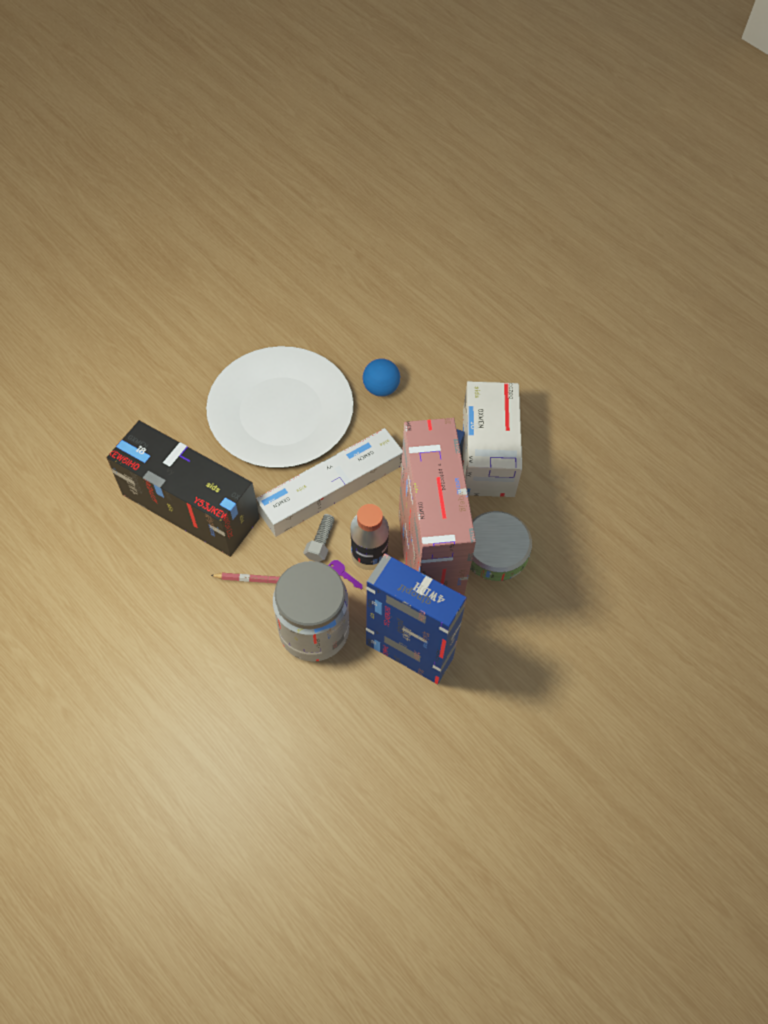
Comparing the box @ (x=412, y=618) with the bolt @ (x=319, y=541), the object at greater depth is the bolt.
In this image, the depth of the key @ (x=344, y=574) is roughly 1.25 metres.
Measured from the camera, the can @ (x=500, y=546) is 1.23 metres away.
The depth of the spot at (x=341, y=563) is 1.25 metres.
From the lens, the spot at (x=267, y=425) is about 1.35 metres away.
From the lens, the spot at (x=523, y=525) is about 1.25 metres away.
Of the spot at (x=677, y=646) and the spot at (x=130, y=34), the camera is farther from the spot at (x=130, y=34).
